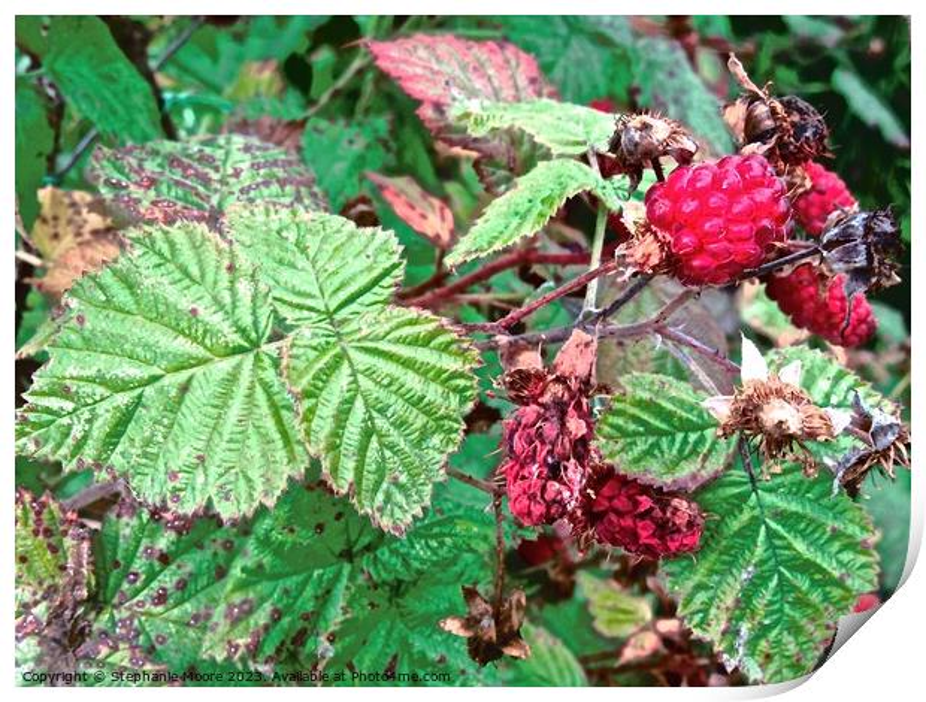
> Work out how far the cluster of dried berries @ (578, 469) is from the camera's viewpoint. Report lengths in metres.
0.236 m from the camera.
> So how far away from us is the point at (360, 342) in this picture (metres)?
It's roughly 0.254 m from the lens.
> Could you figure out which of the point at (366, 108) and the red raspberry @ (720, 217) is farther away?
The point at (366, 108) is the farther one.
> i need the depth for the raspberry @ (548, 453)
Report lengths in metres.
I'd say 0.234 m.
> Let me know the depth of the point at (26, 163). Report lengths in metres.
Maybe 0.288 m.
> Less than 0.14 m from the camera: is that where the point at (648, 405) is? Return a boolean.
false
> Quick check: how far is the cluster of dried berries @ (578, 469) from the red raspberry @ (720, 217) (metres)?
~0.043 m
